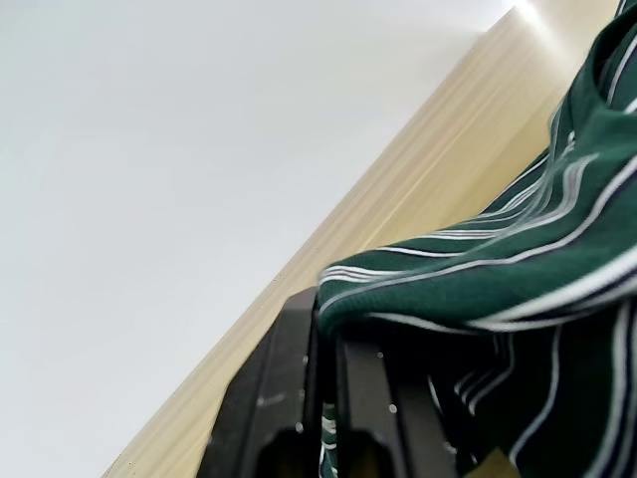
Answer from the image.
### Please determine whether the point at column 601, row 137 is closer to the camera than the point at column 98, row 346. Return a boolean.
true

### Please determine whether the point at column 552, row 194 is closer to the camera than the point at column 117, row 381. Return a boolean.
true

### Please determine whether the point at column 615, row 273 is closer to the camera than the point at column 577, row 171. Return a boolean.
true

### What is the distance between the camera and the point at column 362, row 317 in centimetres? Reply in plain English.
Its depth is about 6.5 centimetres.

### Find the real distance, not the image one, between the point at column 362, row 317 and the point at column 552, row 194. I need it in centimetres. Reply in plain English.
It's about 8.9 centimetres.

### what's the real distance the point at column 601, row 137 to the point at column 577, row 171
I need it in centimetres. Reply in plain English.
I get 2.2 centimetres.

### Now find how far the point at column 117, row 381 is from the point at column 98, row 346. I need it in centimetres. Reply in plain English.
~7.7 centimetres

